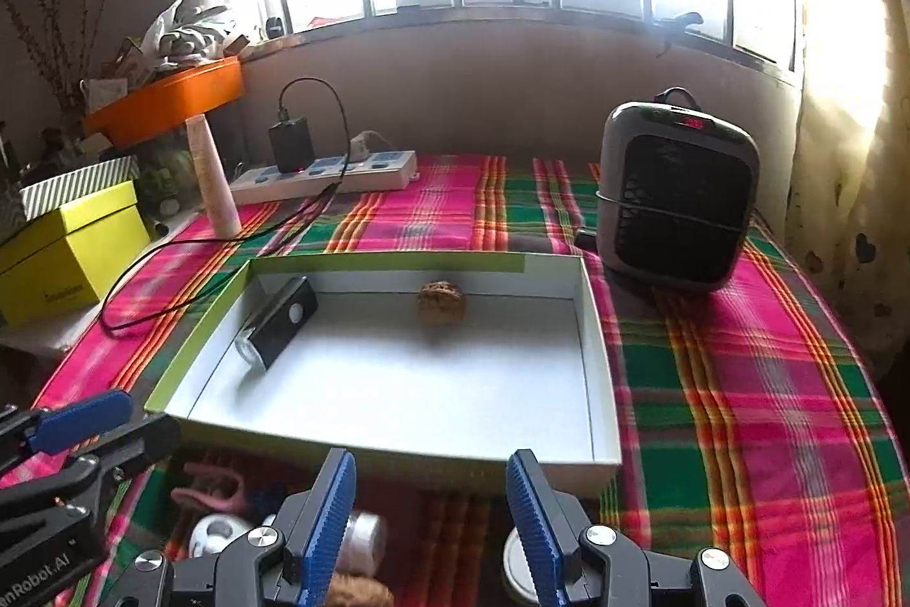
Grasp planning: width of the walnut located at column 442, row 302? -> roughly 29 mm
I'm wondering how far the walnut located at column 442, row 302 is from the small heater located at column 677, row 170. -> roughly 178 mm
